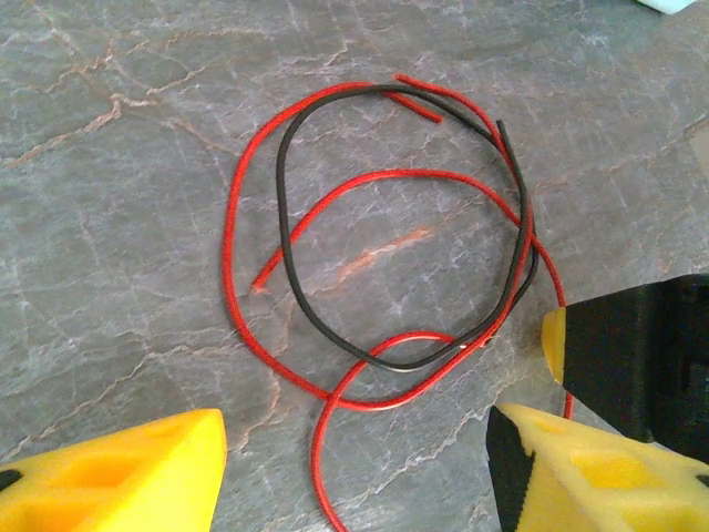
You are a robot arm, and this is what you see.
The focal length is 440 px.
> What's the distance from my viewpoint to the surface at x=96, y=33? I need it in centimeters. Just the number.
15.5
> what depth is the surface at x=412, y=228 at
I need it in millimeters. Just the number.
199
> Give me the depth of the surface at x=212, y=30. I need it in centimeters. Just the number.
17.5
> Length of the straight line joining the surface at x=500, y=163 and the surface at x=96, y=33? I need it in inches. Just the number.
7.5
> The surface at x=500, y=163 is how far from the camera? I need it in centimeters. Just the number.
23.4
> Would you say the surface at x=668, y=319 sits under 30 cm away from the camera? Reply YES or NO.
YES
